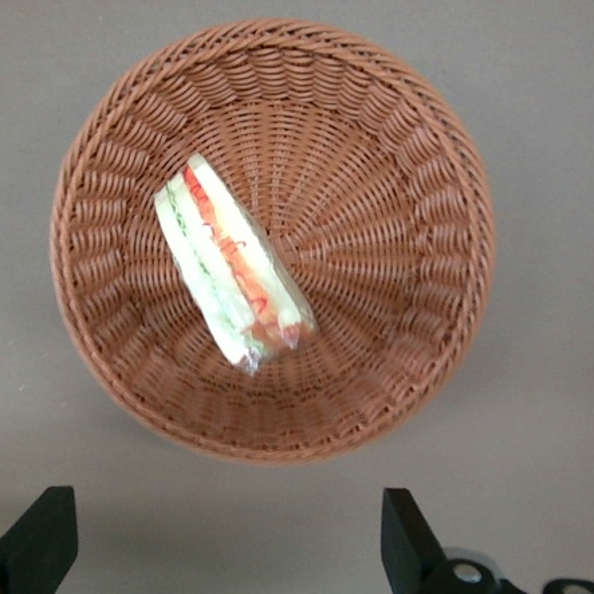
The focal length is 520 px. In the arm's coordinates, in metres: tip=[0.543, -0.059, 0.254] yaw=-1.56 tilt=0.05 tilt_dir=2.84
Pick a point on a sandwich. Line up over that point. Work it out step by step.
Sandwich: at (229, 280)
Going straight down, the gripper lands at: (253, 366)
Offset right in the picture ≈ -0.013 m
Offset up in the picture ≈ 0.048 m
Picture right, in the arm's axes = (cos(yaw), sin(yaw)) = (cos(-1.56), sin(-1.56)) = (0.011, -1.000)
Picture up, in the arm's axes = (-sin(yaw), cos(yaw)) = (1.000, 0.011)
Move = offset right · picture right + offset up · picture up = -0.013 · (0.011, -1.000) + 0.048 · (1.000, 0.011) = (0.048, 0.014) m
Target = tip + move = (0.543, -0.059) + (0.048, 0.014) = (0.591, -0.045) m
Distance to move = √(0.048² + 0.014²) = 0.050 m
Lined up to begin with (within 0.02 m)? 0.050 ≥ 0.02, so no
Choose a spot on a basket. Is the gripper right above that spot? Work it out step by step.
Basket: at (402, 162)
Going straight down, the gripper lands at: (253, 366)
Offset right in the picture ≈ 0.102 m
Offset up in the picture ≈ 0.121 m
Picture right, in the arm's axes = (cos(yaw), sin(yaw)) = (cos(-1.56), sin(-1.56)) = (0.011, -1.000)
Picture up, in the arm's axes = (-sin(yaw), cos(yaw)) = (1.000, 0.011)
Move = offset right · picture right + offset up · picture up = 0.102 · (0.011, -1.000) + 0.121 · (1.000, 0.011) = (0.122, -0.101) m
Target = tip + move = (0.543, -0.059) + (0.122, -0.101) = (0.665, -0.160) m
Distance to move = √(0.122² + (-0.101)²) = 0.158 m
Lined up (within 0.02 m)? 0.158 ≥ 0.02, so no
